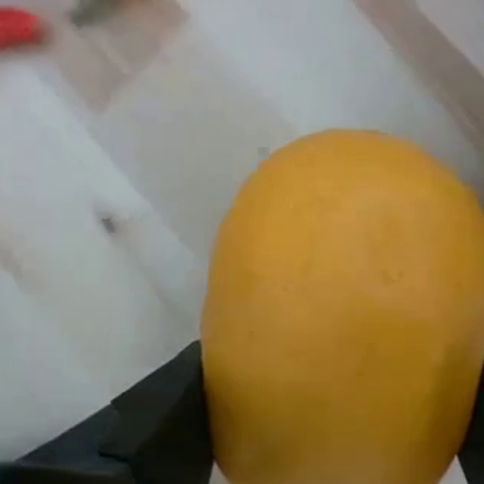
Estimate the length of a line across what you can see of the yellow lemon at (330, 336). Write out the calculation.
Physical size ≈ 5.1 cm
Endpoints: (202, 317), (482, 359)
Apparent size = √((482 - 202)² + (359 - 317)²) = 283 px
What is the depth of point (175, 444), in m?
0.073
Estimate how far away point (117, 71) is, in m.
0.142
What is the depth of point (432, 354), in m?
0.081
